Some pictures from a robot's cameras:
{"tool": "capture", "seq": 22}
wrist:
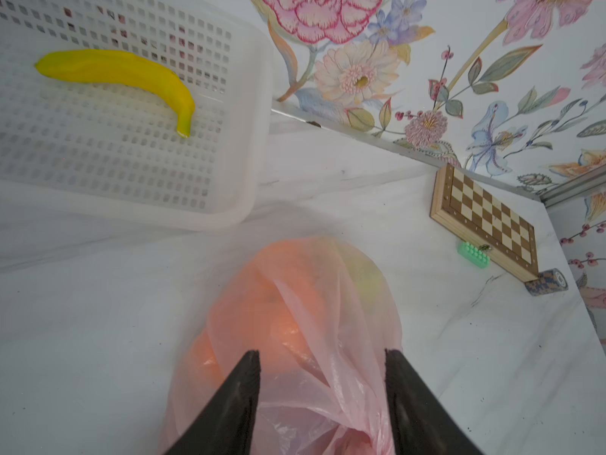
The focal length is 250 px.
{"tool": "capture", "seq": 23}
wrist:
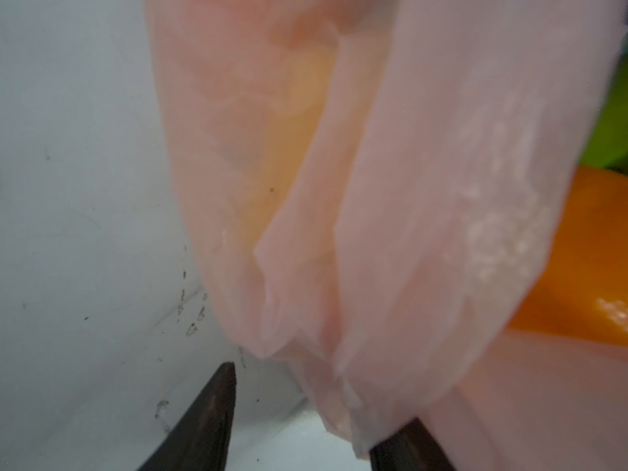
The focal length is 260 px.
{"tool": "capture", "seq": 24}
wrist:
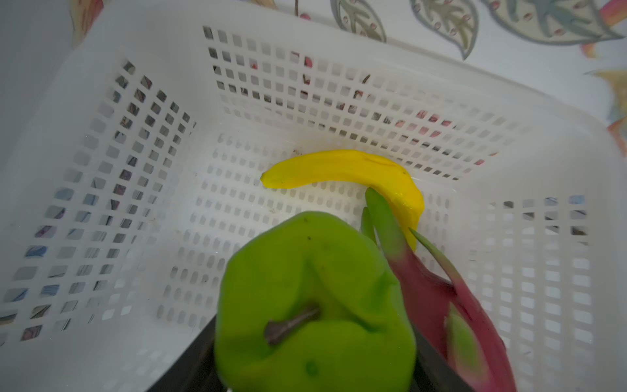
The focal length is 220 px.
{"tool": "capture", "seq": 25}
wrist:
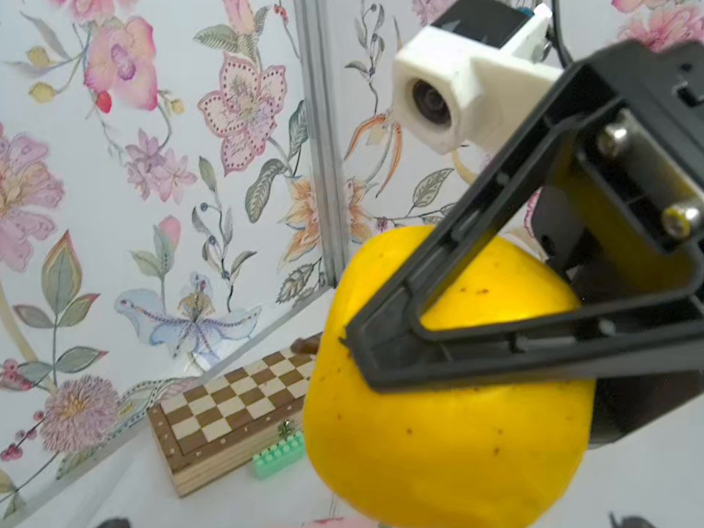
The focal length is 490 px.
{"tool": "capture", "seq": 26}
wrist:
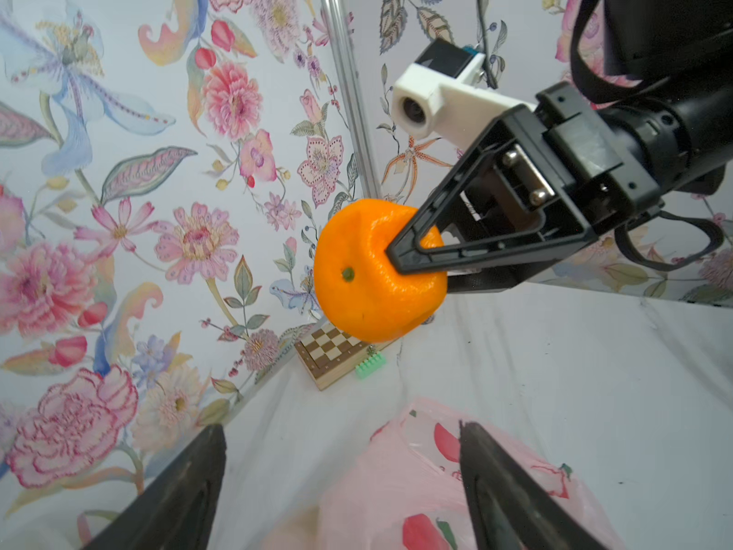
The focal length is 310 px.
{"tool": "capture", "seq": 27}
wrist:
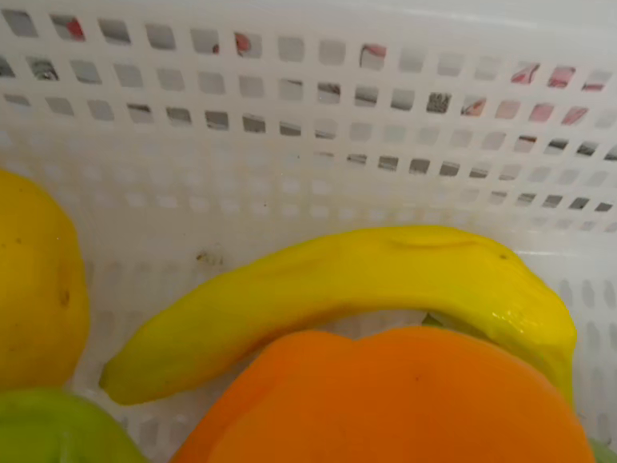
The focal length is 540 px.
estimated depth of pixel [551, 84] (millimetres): 139
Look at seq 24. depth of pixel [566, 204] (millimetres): 159
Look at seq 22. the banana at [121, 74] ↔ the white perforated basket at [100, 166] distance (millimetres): 111
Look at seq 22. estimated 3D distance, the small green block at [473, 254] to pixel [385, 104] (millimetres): 302
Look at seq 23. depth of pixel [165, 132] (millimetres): 120
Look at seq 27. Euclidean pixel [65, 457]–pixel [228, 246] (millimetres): 96
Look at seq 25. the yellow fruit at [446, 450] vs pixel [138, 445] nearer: yellow fruit at [446, 450]
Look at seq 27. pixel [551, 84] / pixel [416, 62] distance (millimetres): 39
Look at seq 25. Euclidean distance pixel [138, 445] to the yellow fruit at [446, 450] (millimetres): 566
